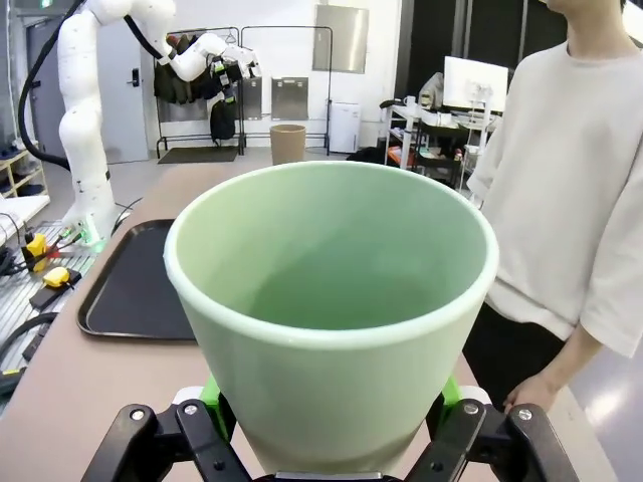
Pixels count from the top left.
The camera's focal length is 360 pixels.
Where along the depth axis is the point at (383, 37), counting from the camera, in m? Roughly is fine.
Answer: 3.93
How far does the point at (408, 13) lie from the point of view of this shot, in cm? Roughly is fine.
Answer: 380
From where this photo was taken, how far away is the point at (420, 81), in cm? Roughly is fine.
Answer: 421
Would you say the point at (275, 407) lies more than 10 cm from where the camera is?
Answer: No.
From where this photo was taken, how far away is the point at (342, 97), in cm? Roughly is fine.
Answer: 420
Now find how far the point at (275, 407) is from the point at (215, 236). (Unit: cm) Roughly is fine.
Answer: 5
